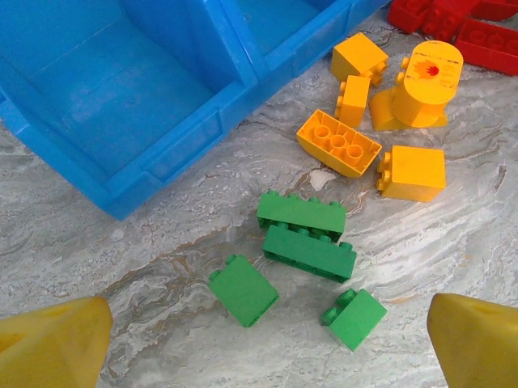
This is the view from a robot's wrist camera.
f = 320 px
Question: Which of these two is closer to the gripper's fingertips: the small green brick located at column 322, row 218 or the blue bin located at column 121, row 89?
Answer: small green brick

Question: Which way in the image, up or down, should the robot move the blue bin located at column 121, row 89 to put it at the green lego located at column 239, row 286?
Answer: down

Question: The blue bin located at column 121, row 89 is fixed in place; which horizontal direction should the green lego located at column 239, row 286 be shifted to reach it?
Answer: left

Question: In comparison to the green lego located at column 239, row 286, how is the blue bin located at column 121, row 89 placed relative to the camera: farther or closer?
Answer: farther

